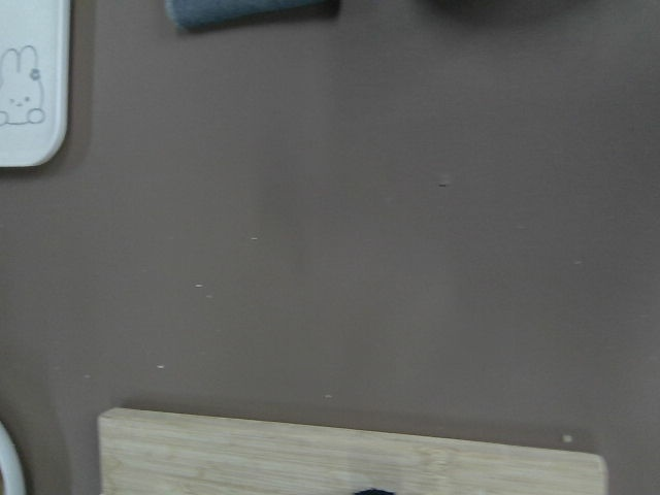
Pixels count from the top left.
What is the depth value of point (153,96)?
34.0 cm.
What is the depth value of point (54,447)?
36.0 cm.
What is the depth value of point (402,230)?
28.8 cm.
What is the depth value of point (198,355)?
32.6 cm.
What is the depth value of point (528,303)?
27.0 cm.
